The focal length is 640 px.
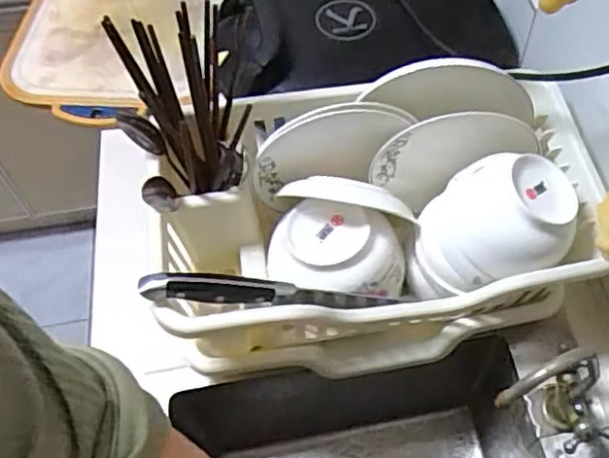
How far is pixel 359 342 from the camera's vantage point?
656 mm

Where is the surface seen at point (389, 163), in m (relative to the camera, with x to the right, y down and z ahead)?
(0.090, -0.068, 0.668)

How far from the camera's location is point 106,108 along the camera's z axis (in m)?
0.875

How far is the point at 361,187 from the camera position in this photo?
620 millimetres

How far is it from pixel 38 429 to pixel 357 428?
1.865ft

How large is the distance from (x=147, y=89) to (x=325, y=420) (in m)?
0.463

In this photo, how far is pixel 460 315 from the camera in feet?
2.095

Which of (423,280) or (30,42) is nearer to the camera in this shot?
(423,280)

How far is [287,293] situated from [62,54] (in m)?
0.590

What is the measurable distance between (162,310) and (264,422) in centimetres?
34.7

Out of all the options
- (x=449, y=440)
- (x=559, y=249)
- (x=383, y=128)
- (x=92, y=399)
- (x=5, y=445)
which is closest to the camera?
(x=5, y=445)

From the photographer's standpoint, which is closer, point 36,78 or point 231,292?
point 231,292

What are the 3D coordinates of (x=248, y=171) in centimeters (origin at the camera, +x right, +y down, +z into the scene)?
(-5.4, -5.7, 65.3)

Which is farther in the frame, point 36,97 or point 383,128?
point 36,97

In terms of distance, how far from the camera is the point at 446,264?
0.608 meters

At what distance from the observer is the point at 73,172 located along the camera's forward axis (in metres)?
1.466

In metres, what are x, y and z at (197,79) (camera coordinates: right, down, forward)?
(-0.101, -0.145, 0.639)

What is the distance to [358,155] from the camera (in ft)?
2.104

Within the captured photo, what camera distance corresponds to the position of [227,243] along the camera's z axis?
0.686m

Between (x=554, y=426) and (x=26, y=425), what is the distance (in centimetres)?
48.7

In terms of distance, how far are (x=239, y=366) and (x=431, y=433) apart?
31.0cm

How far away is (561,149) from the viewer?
2.049 ft

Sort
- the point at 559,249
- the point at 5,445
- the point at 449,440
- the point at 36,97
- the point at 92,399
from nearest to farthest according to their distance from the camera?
the point at 5,445 → the point at 92,399 → the point at 559,249 → the point at 449,440 → the point at 36,97
